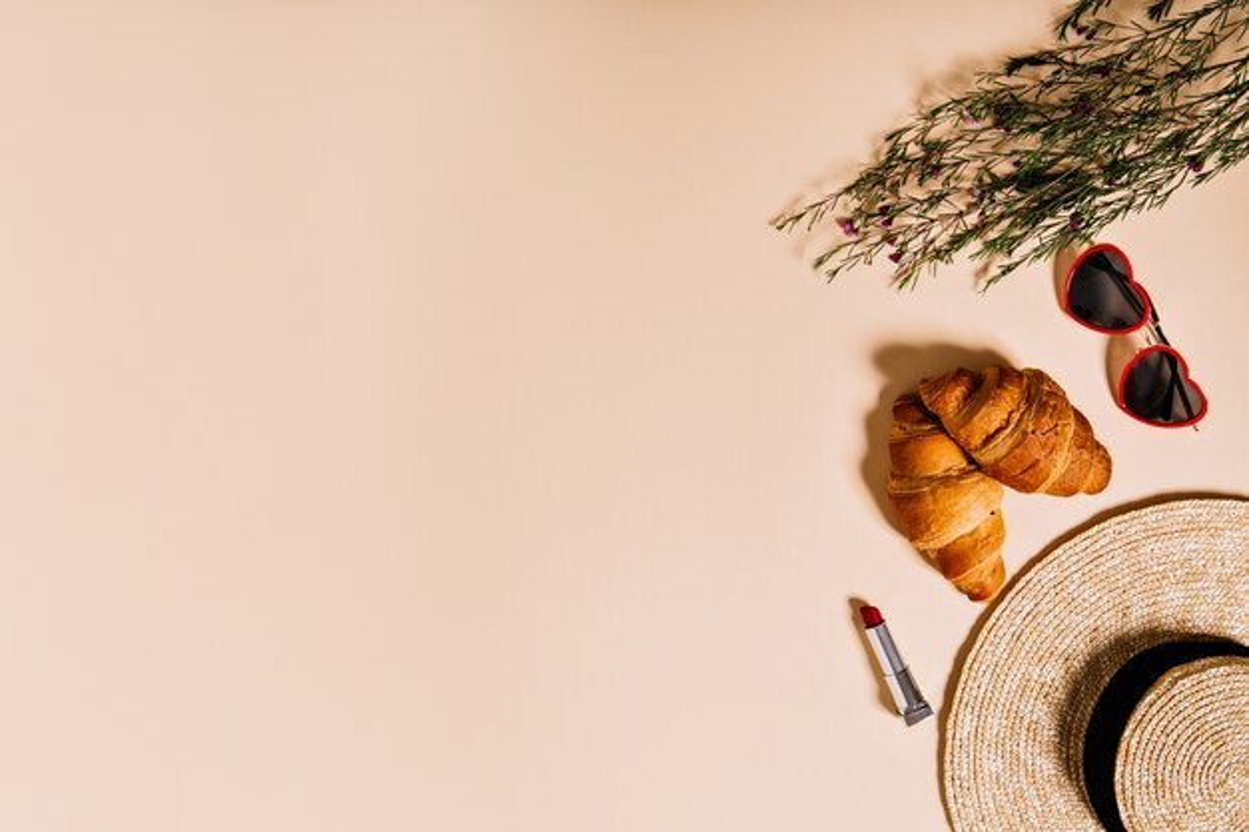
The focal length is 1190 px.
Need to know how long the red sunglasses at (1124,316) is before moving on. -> 135 mm.
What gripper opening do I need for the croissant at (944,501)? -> 64 mm.
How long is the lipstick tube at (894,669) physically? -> 84 mm.
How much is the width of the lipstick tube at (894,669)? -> 16 mm.
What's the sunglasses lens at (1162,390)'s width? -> 54 mm.
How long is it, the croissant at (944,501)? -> 140 mm.
